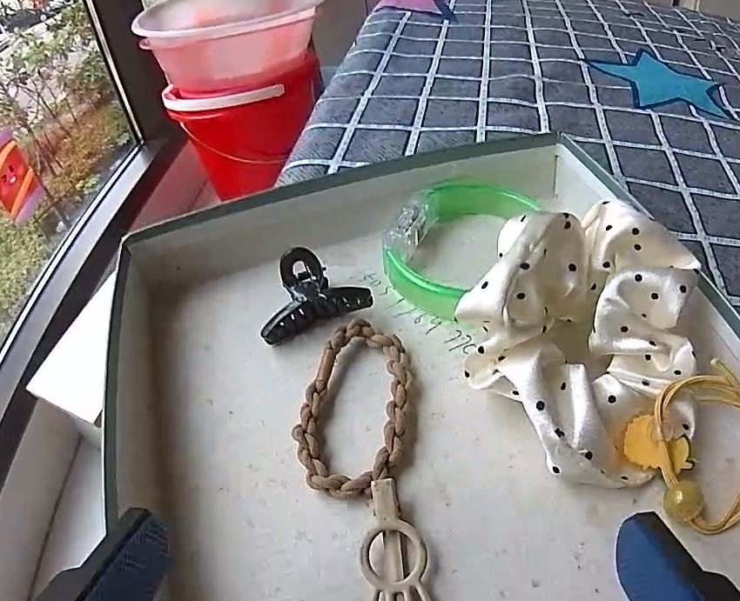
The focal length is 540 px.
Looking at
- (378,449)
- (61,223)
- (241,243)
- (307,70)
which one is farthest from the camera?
(307,70)

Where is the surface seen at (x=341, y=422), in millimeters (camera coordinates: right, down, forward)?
(-10, 41, 178)

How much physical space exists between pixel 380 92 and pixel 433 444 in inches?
10.72

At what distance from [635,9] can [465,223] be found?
492mm

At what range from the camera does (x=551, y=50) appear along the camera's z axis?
1.319 feet

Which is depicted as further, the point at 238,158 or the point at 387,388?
the point at 238,158

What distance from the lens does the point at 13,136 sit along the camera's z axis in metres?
0.770

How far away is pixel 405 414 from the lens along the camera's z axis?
0.564ft

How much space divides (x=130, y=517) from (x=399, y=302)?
141mm

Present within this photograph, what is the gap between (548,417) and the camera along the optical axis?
0.147m

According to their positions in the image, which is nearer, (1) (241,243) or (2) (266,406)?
(2) (266,406)

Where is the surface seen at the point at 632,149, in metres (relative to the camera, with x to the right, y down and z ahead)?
(0.157, -0.095, 0.289)

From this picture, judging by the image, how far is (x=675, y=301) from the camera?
0.151 meters

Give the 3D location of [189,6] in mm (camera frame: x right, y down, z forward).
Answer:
(-412, -682, 1051)

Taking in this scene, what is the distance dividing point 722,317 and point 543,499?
8.9cm

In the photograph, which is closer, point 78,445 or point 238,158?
point 78,445

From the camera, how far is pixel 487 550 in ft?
0.467

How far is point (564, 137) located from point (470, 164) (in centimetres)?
4.9

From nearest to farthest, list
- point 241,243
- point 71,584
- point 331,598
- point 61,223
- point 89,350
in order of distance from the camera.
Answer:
1. point 71,584
2. point 331,598
3. point 241,243
4. point 89,350
5. point 61,223

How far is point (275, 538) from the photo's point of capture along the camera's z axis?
15.2cm

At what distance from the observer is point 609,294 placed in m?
0.158

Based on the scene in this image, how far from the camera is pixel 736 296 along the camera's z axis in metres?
0.205

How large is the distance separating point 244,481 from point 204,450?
0.067ft
